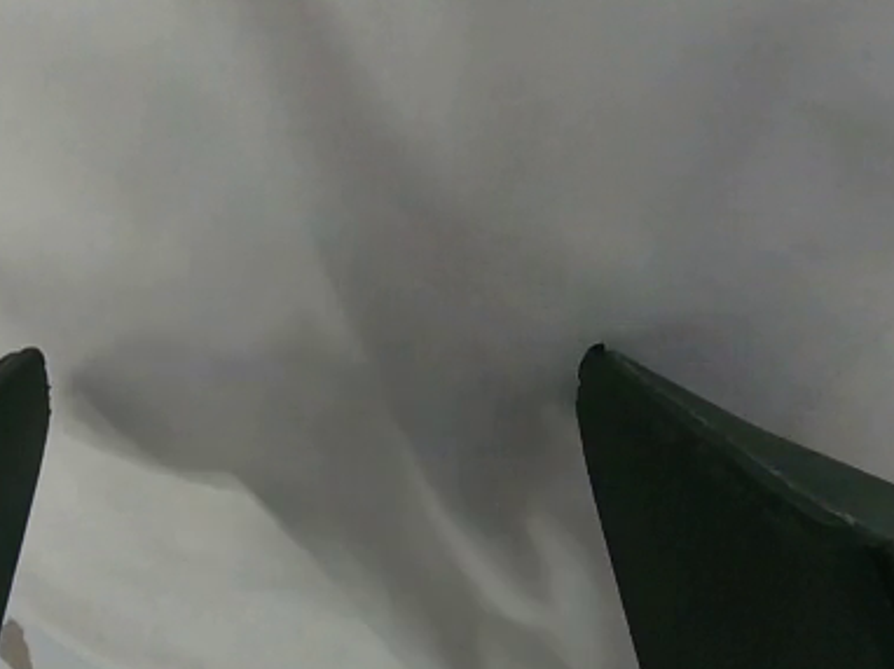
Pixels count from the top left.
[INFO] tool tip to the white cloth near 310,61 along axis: 1.4 inches
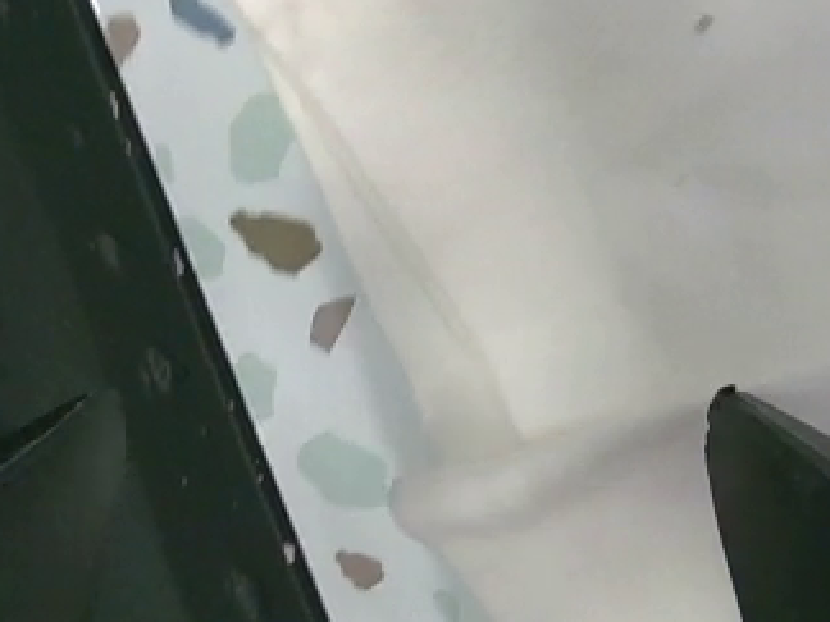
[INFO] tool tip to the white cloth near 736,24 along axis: 2.1 inches
